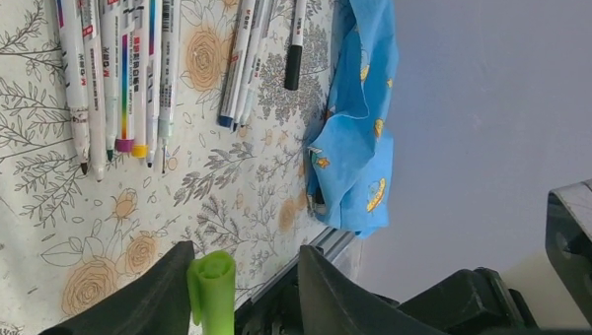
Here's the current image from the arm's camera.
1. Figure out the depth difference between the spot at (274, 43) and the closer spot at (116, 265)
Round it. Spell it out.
Thirteen centimetres
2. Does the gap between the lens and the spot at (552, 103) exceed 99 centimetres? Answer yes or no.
No
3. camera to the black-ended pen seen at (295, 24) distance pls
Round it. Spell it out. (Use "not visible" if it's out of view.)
Forty centimetres
